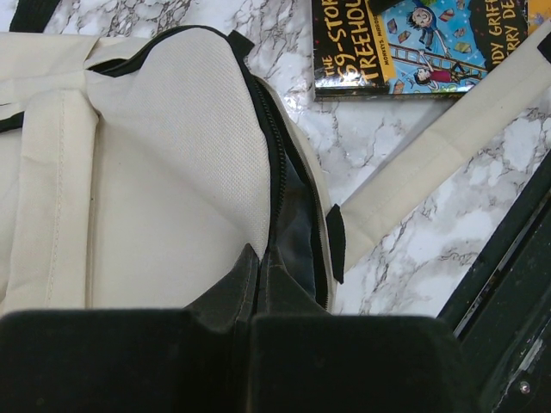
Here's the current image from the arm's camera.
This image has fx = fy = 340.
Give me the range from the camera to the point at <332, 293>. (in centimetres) 25.4 cm, roughly.
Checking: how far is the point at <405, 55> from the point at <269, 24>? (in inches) About 5.2 in apart.
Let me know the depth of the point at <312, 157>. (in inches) I'd say 12.1 in.
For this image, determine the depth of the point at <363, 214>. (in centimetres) Looks like 32.0 cm.
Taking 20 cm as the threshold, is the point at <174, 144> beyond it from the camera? no
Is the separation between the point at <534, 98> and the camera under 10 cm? no
